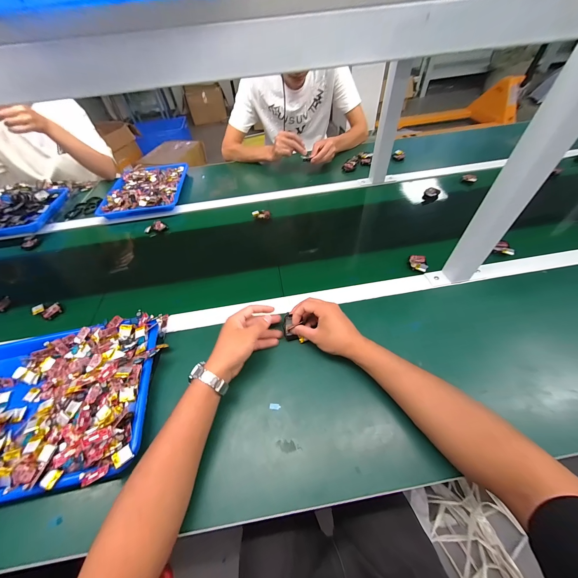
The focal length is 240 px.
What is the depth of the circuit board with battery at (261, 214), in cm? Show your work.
Edges: (251, 214), (271, 214)
Physical span ≈ 5.7 cm
Span in the image = 271 − 251 = 20 px
Distance = focal length × physical span / span in the image = 240 × 5.7 / 20 = 68.4 cm
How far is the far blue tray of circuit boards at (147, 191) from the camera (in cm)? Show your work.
Edges: (95, 214), (188, 165)
Physical span ≈ 36.6 cm
Span in the image = √((188 − 95)² + (214 − 165)²) = 105 px
Distance = focal length × physical span / span in the image = 240 × 36.6 / 105 = 83.7 cm
